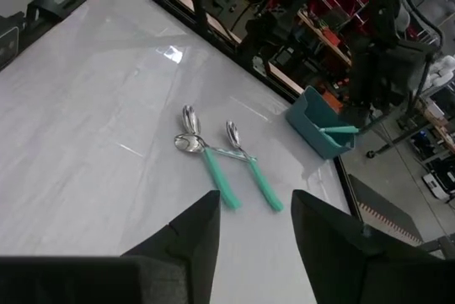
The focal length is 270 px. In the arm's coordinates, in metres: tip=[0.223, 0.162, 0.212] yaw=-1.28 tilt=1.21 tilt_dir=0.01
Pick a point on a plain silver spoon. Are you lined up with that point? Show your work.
Plain silver spoon: pixel (189, 117)
Spot straight below the gripper: below the image
Gap right in the image ≈ 0.055 m
Gap up in the image ≈ 0.287 m
Image right, in the arm's axes = (cos(yaw), sin(yaw)) = (cos(-1.28), sin(-1.28)) = (0.287, -0.958)
Image up, in the arm's axes = (-sin(yaw), cos(yaw)) = (0.958, 0.287)
Move = gap right * image right + gap up * image up = 0.055 * (0.287, -0.958) + 0.287 * (0.958, 0.287) = (0.291, 0.030) m
Target = tip + move = (0.223, 0.162) + (0.291, 0.030) = (0.514, 0.192) m
Length of the move = sqrt(0.291^2 + 0.030^2) = 0.293 m
Lined up (within 0.02 m)? 0.293 >= 0.02, so no
